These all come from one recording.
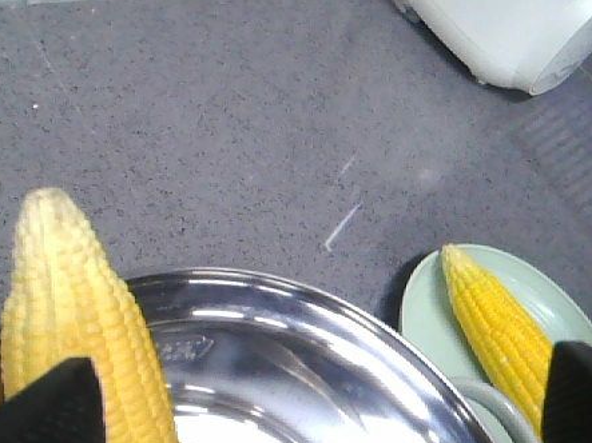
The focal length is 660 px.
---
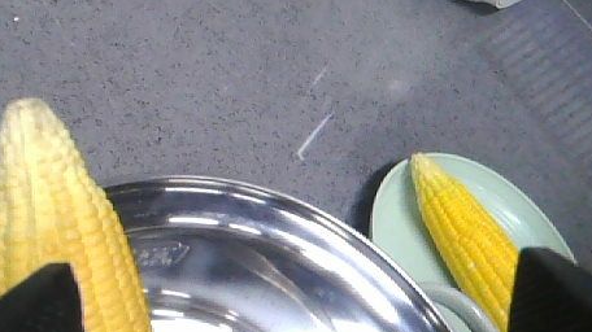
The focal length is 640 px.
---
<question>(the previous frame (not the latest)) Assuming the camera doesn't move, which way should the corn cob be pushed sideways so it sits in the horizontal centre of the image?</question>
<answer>left</answer>
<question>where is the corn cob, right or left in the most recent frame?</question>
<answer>right</answer>
